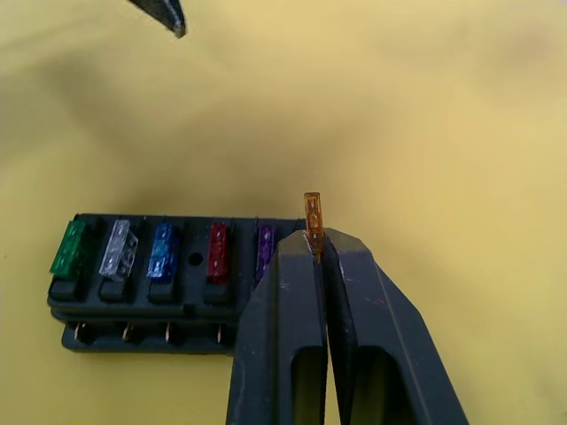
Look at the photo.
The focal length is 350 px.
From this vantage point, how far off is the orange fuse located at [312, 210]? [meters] The camera is 0.105 meters from the orange fuse located at [312, 210].
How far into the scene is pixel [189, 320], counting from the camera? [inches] Its depth is about 4.3 inches.
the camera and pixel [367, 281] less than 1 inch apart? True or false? false
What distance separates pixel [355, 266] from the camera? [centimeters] 7.4 centimeters, roughly.
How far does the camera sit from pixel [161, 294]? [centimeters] The depth is 10.6 centimeters.
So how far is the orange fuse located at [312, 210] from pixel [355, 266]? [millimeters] They're about 35 millimeters apart.
